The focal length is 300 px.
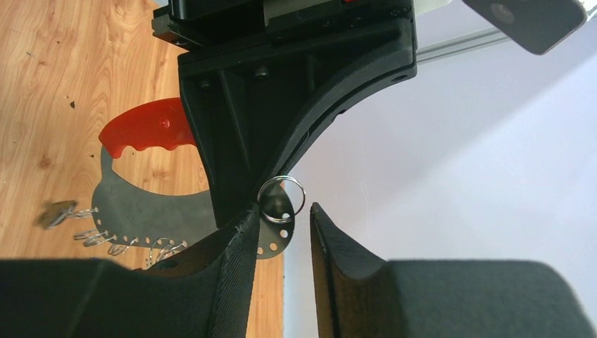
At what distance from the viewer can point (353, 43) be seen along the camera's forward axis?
0.109 m

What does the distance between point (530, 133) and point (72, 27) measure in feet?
2.898

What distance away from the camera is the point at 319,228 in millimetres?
105

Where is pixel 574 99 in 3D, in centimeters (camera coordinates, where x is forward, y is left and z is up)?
(64.5, -59.9, 14.5)

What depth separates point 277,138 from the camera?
13.5 centimetres

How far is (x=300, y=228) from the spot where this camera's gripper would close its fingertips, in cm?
73.3

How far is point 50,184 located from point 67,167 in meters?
0.030

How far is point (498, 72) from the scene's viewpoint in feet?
2.380

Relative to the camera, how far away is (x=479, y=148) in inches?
27.80

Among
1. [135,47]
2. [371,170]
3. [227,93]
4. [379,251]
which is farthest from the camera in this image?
[371,170]

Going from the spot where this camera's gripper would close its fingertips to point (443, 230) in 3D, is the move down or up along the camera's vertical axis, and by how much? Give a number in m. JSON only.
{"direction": "down", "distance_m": 0.128}

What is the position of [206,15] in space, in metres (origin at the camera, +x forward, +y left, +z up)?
(0.115, 0.034, 0.058)

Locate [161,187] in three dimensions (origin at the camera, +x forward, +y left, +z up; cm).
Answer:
(52.4, 23.3, -3.6)

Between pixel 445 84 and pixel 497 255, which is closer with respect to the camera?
pixel 497 255

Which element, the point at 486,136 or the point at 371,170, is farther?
the point at 371,170

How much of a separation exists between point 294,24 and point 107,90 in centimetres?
46.3

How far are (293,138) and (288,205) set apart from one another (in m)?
0.032

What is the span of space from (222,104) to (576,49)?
867 millimetres

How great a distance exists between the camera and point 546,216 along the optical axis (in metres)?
0.620

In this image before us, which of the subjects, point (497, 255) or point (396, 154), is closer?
point (497, 255)

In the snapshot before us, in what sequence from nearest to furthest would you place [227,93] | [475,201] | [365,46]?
1. [365,46]
2. [227,93]
3. [475,201]

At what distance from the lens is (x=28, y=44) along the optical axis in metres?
0.380

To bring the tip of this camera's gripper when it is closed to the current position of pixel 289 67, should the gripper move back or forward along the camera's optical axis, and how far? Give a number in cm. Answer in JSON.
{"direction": "back", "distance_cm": 2.4}

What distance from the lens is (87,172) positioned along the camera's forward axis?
42.1cm

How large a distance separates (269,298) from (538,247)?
60.5 cm

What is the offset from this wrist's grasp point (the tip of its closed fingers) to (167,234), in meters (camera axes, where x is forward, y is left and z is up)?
(0.028, 0.070, -0.020)

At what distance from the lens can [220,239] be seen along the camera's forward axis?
0.094 m
